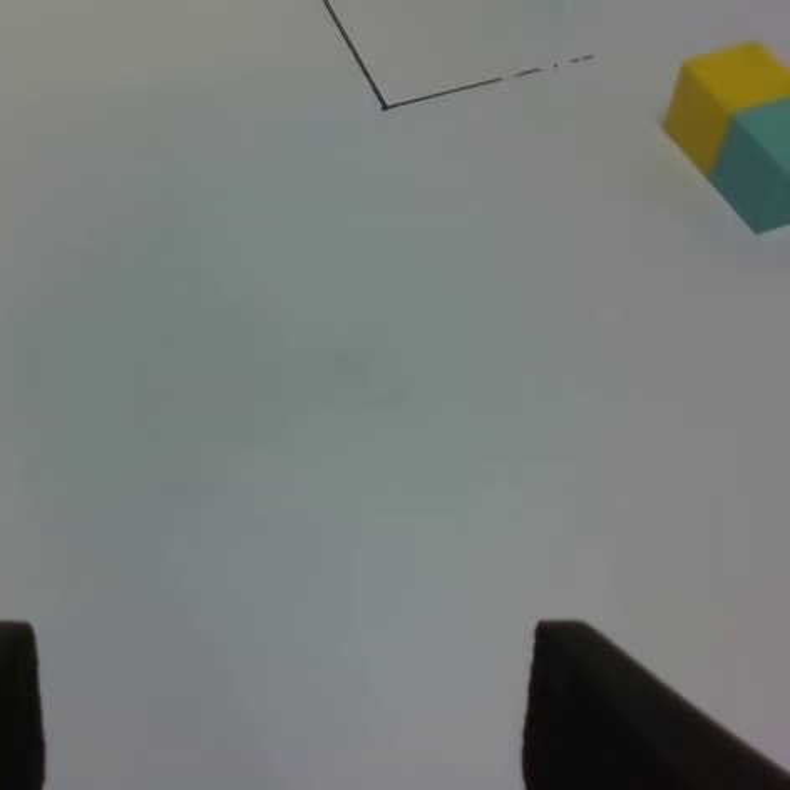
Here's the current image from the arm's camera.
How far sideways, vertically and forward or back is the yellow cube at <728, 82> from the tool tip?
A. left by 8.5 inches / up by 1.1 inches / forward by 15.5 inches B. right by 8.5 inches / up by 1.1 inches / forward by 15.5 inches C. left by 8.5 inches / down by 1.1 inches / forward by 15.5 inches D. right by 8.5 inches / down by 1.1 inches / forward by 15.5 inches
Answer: B
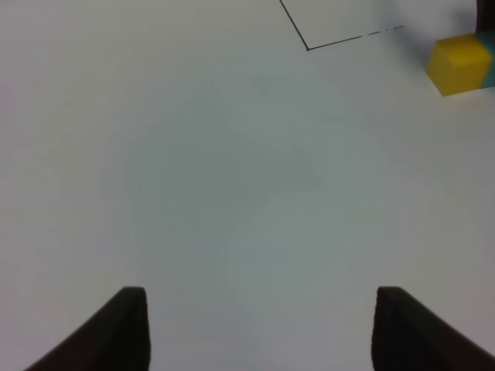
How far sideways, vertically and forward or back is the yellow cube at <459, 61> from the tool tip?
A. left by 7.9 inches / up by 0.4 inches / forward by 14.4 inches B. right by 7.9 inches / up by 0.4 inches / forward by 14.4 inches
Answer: B
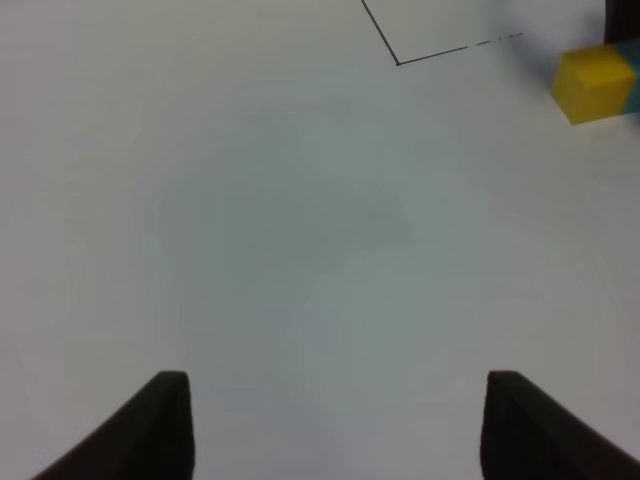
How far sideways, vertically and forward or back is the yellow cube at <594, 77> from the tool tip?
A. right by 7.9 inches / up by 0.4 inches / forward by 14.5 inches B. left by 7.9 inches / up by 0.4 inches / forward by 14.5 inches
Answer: A
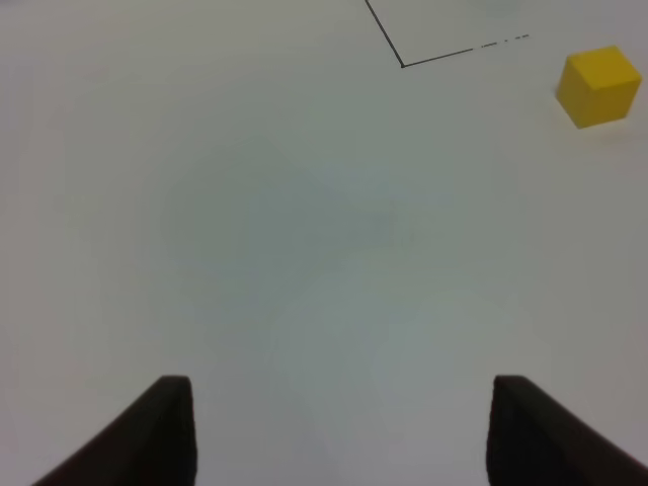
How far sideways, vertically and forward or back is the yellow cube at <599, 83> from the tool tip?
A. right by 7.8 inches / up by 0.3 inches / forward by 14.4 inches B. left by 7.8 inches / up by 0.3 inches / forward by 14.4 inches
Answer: A
